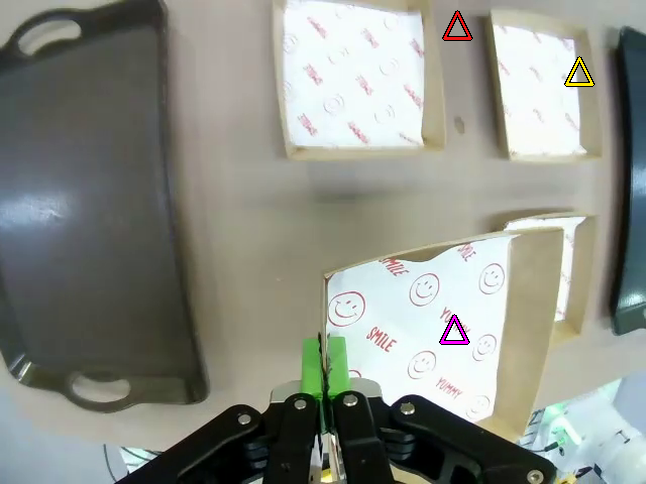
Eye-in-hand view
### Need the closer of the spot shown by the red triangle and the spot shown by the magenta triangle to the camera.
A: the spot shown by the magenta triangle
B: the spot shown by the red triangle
A: the spot shown by the magenta triangle

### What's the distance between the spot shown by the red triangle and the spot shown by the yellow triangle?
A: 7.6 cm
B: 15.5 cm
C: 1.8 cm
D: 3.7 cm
B: 15.5 cm

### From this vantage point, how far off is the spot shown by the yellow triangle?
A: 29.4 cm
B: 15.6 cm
A: 29.4 cm

